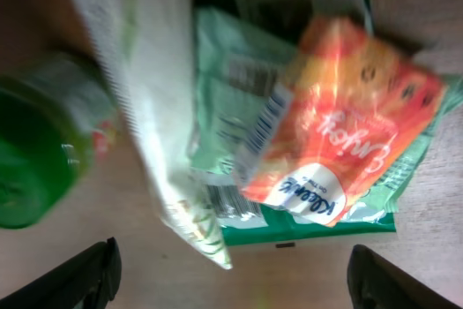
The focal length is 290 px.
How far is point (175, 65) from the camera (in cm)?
12.4
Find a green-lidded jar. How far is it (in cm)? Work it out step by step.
Position in the image: (32, 117)
Edges: (4, 75), (49, 207)
Size in pixels = √((49 - 4)² + (207 - 75)²) = 139 px
Real size ≈ 6.5 cm
Distance = focal length · real size / size in pixels = 290 · 6.5 / 139 = 13.6 cm
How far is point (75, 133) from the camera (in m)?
0.142
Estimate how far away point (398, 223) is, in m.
0.213
